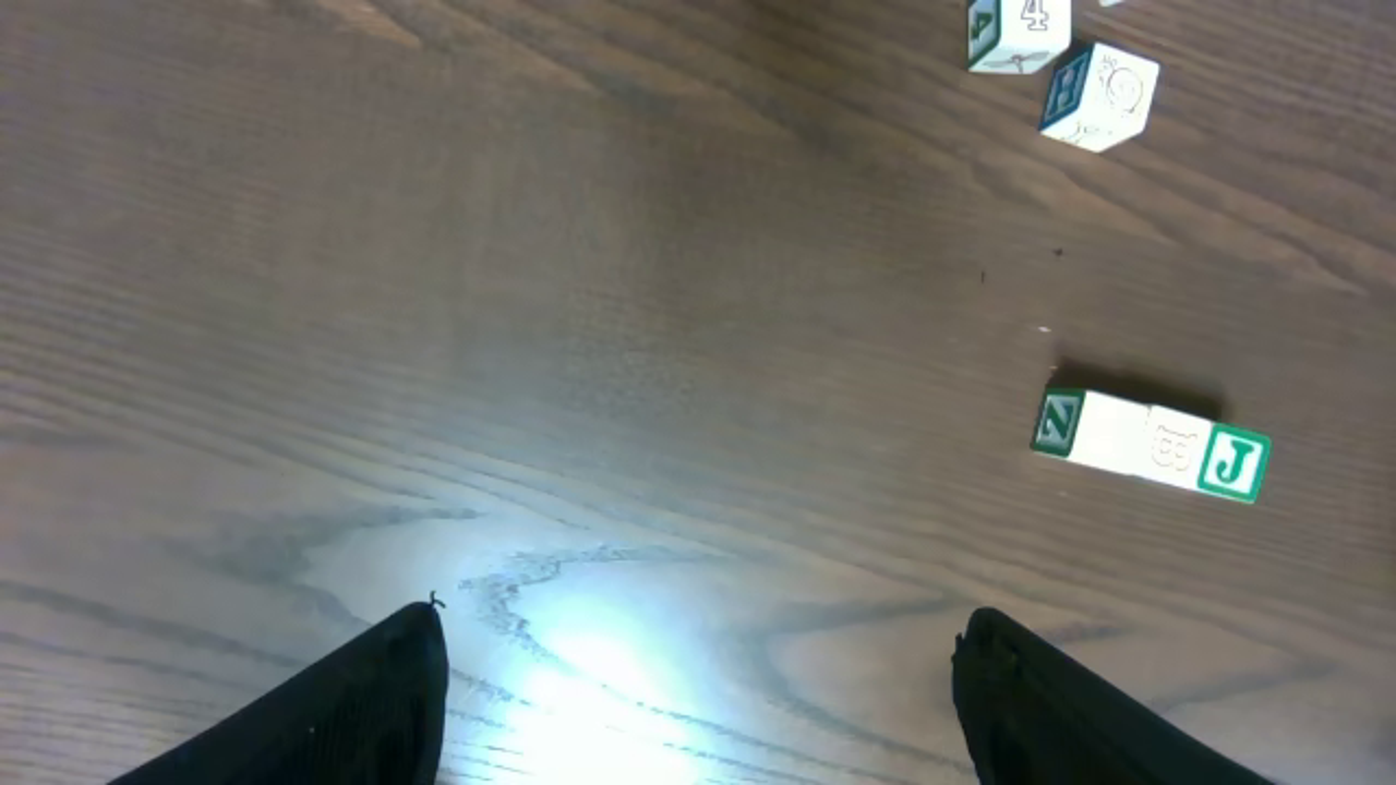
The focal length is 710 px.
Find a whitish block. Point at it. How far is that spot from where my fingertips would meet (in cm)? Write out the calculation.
Where the fingertips would meet: at (696, 645), depth ≈ 9.5 cm
Whitish block: at (1019, 53), depth ≈ 29.2 cm
Forward = object depth − fingertip depth = 29.2 − 9.5 = 19.7 cm
Right of the fingertips ≈ 13.2 cm
Down from the fingertips ≈ -17.5 cm
Total distance = √(forward² + right² + down²) = √(19.7² + 13.2² + (-17.5)²) = 29.5 cm
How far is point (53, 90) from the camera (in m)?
0.272
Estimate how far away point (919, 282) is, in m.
0.314
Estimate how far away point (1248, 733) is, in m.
0.341
